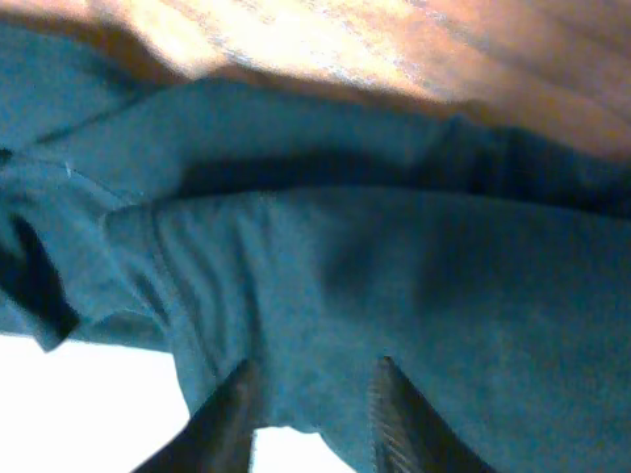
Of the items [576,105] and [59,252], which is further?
[59,252]

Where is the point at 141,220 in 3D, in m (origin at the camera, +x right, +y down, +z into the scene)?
(-0.060, -0.006, 0.146)

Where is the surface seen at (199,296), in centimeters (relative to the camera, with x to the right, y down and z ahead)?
(-4.2, 2.1, 15.3)

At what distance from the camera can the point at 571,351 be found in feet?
0.440

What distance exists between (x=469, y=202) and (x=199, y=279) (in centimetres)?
9.4

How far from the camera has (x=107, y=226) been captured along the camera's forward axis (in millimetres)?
152

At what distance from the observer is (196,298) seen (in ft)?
0.504

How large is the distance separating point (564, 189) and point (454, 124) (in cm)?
4.1

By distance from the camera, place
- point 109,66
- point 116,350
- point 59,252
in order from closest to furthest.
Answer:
1. point 109,66
2. point 59,252
3. point 116,350

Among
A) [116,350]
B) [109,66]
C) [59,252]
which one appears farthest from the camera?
[116,350]

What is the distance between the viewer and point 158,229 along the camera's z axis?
144mm

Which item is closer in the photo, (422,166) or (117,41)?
(422,166)

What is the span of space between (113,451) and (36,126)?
0.568 feet

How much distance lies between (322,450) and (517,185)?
0.145 meters

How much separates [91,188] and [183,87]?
0.055 metres

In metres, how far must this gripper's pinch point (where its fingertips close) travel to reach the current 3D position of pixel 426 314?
0.056

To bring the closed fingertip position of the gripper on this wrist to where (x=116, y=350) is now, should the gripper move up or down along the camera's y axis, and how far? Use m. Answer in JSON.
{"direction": "down", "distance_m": 0.021}

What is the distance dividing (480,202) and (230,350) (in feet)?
0.340

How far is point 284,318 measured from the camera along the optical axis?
15.3cm

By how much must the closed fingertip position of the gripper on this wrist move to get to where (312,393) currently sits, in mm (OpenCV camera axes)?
(-1, 26, 70)

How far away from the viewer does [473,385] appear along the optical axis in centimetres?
14.4

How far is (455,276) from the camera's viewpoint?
0.133m

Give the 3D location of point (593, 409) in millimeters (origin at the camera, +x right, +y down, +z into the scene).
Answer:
(92, 57, 140)

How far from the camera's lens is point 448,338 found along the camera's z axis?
139mm

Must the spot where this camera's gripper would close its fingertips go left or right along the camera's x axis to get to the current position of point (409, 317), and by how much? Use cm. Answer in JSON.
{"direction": "right", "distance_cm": 3.0}

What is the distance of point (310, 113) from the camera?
141mm

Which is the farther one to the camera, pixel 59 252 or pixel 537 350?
pixel 59 252
